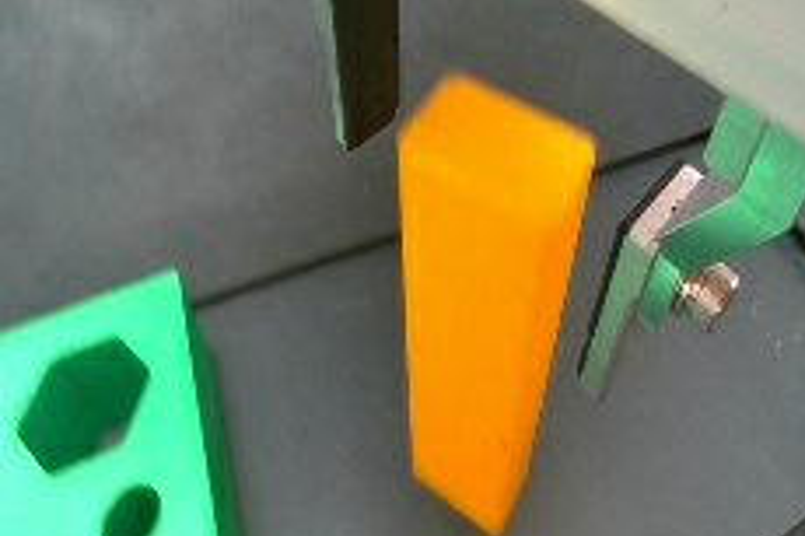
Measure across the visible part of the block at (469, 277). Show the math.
Physical size ≈ 14.7 cm
Edge pixels: (424, 483), (509, 96)
Apparent size = √((509 − 424)² + (483 − 96)²) = 396 px
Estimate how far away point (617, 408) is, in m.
0.29
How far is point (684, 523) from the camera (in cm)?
26.1
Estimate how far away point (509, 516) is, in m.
0.26
